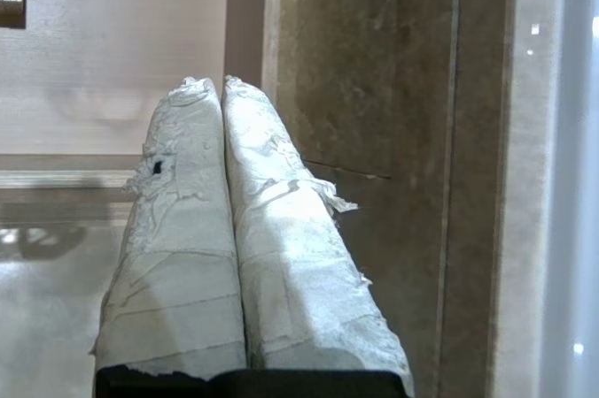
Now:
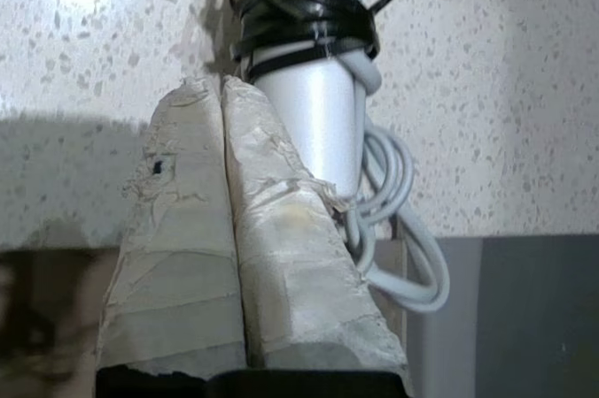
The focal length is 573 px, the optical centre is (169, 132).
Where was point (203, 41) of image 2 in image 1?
out of view
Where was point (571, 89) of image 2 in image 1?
out of view
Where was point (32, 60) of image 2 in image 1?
out of view
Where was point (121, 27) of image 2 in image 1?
out of view
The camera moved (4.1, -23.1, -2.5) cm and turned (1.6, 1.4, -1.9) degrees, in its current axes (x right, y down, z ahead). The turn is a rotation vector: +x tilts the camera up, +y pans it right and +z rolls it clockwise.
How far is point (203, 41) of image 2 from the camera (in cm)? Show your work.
Match in image 1: out of view, so can't triangulate
Depth by eye ≈ 23.0 cm
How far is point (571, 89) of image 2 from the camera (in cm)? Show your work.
Match in image 1: out of view, so can't triangulate
Depth by eye ≈ 28.7 cm
